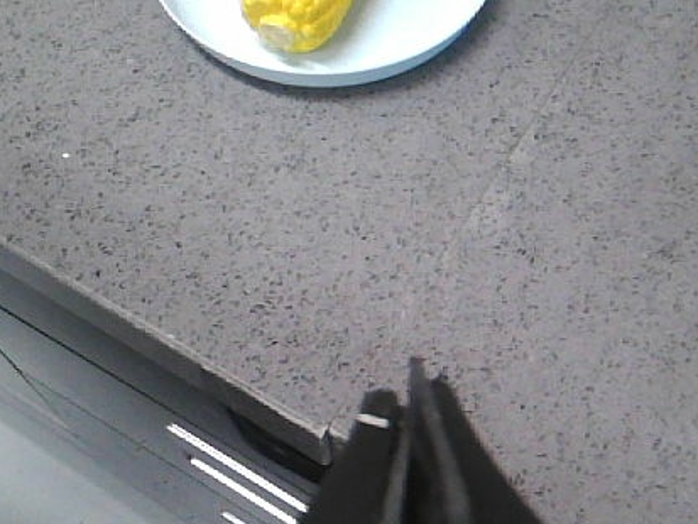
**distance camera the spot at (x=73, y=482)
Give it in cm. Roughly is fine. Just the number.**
122

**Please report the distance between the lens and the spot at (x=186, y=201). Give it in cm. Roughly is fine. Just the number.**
38

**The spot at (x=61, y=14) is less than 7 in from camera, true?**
No

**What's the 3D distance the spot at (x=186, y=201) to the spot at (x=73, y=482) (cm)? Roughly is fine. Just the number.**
96

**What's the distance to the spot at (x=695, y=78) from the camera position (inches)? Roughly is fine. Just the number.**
16

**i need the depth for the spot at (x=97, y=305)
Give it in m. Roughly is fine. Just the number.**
0.35

